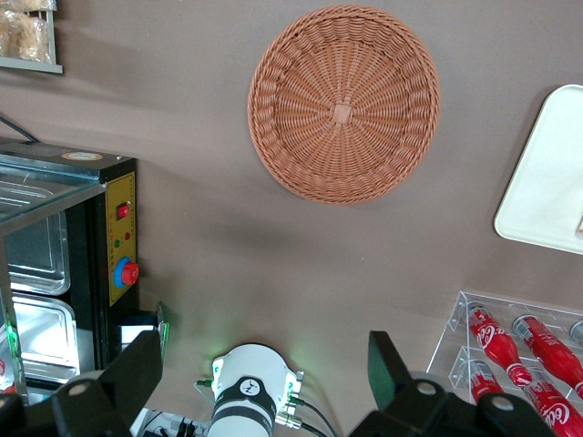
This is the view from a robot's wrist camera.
At which pixel can you see a red button, and how far away, in centimeters? (122, 210), 62 cm
Is the basket at (345, 103) less than 100 cm out from the lens? Yes.
